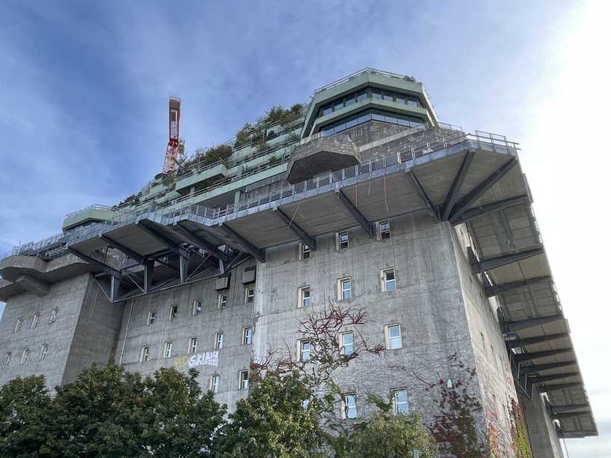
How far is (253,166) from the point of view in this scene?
49470mm

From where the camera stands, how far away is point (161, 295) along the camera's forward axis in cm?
4283

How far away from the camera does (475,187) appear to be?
29.3 meters

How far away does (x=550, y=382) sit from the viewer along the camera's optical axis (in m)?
61.2

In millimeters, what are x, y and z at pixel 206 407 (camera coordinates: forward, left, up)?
(22636, 4466, -8036)

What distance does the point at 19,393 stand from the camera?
2588 cm

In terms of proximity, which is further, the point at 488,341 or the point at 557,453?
the point at 557,453

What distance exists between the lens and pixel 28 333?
4396cm

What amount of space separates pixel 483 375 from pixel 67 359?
31.0 m

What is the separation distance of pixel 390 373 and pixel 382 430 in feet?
26.1

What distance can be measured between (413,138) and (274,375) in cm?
2054

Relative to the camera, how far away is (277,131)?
2144 inches

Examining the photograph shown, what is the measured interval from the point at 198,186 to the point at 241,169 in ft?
19.4

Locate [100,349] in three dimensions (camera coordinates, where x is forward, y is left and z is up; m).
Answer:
(41.54, 17.10, -10.03)

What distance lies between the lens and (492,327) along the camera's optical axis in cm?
3667

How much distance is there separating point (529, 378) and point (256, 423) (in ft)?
163

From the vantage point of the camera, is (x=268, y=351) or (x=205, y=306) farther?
(x=205, y=306)

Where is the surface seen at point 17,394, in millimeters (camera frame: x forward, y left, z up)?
(25814, 14955, -8600)

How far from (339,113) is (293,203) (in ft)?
49.2

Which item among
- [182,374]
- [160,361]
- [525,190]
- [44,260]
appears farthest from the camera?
[44,260]

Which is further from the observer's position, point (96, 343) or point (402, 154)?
point (96, 343)

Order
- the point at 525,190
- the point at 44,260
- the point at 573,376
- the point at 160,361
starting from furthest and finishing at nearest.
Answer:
the point at 573,376 > the point at 44,260 > the point at 160,361 > the point at 525,190

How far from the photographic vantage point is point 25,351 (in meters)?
42.9
